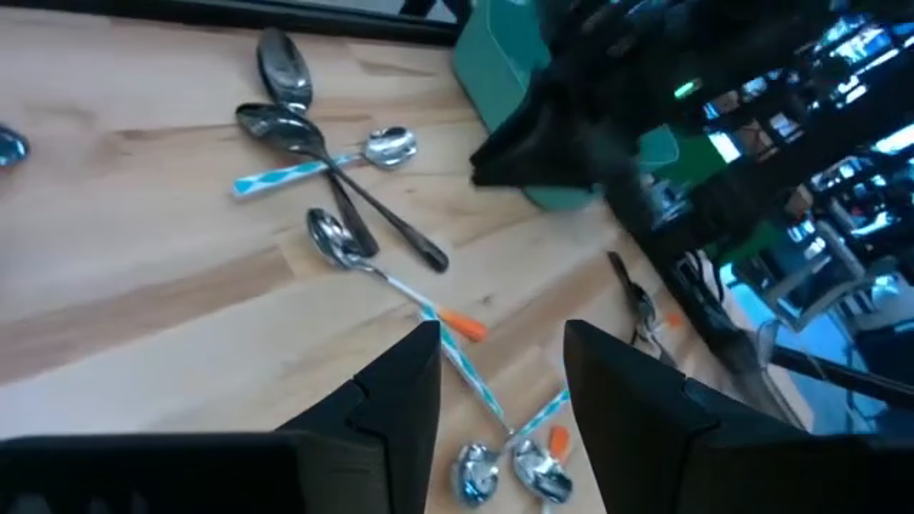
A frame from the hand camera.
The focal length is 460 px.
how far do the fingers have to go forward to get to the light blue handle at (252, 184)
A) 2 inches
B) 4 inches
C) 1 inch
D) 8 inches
D
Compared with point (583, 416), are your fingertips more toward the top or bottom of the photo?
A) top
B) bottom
A
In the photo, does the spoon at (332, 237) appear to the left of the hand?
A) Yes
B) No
A
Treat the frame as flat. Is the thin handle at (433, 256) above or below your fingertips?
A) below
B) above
B
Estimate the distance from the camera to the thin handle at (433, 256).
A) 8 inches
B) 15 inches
B
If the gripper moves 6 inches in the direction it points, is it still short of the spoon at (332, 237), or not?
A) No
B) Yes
B
